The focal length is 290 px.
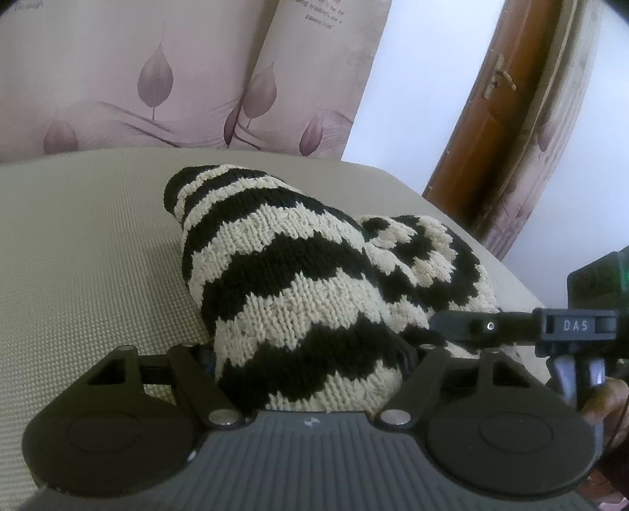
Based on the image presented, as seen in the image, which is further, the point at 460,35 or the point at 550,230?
the point at 550,230

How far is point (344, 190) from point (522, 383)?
427 mm

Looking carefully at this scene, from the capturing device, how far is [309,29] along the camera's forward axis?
34.3 cm

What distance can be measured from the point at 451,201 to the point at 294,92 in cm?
83.3

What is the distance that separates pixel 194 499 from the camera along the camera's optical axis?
0.116 feet

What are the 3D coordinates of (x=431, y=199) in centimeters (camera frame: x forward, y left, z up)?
(93.7, -41.8, 21.8)

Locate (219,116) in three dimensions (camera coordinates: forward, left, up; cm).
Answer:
(40.8, 14.6, 23.1)

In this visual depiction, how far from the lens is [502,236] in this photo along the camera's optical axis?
1171 millimetres

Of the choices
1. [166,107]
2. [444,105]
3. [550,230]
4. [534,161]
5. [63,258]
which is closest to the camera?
[63,258]

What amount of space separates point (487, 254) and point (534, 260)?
3.700ft

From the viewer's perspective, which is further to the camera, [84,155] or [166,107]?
[166,107]

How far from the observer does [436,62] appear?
1.790 ft

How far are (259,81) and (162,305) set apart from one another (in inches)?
14.19

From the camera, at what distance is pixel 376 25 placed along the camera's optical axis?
1.294 ft

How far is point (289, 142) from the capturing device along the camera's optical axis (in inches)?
19.88

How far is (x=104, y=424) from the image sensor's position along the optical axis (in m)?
0.048

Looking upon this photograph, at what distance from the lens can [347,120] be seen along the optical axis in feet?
1.789

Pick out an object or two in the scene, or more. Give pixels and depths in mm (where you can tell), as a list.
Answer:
- brown wooden door [495,118]: 827 mm
- small black-and-cream striped knit garment [299,275]
